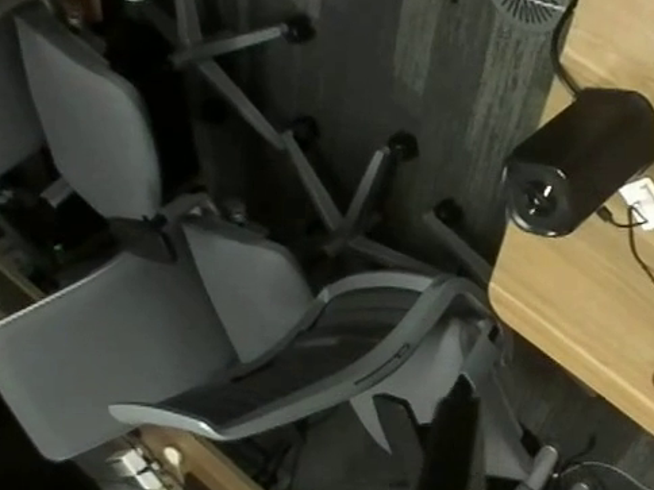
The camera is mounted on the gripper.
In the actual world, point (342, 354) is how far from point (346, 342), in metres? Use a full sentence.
Taking depth into account, point (342, 354) and point (346, 342) are 0.05 m apart.
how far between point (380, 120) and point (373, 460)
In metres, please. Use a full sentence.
The straight-line distance between point (380, 120) and point (373, 460) is 1.10 m.
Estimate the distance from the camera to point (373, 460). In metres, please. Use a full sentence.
Point (373, 460) sits 3.11 m from the camera.
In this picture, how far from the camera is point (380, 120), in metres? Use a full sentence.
Point (380, 120) has a depth from the camera of 2.68 m.
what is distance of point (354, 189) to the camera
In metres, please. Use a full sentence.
Judging by eye, point (354, 189) is 2.95 m from the camera.
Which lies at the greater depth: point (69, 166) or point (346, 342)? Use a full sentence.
Depth comparison of point (69, 166) and point (346, 342): the farther is point (69, 166).
